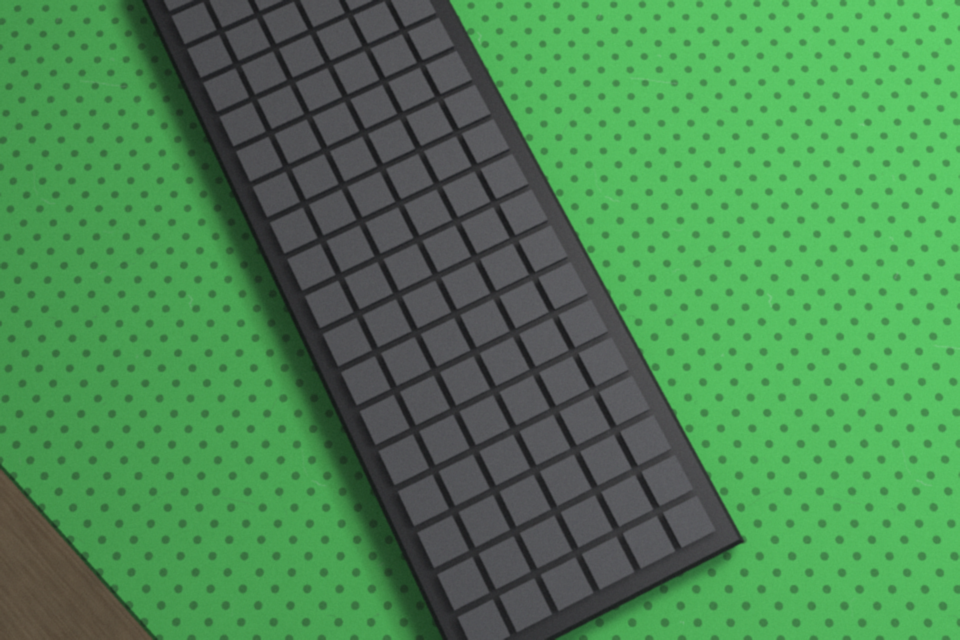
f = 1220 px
camera range to point (646, 551) - 50.1 centimetres
camera range to the keyboard located at (447, 310) - 52.8 centimetres
camera range to point (149, 151) - 56.8 centimetres
camera range to point (430, 28) - 56.3 centimetres
camera range to point (456, 170) - 54.5 centimetres
camera range to point (574, 613) - 49.8 centimetres
estimated depth of point (574, 511) - 50.5 centimetres
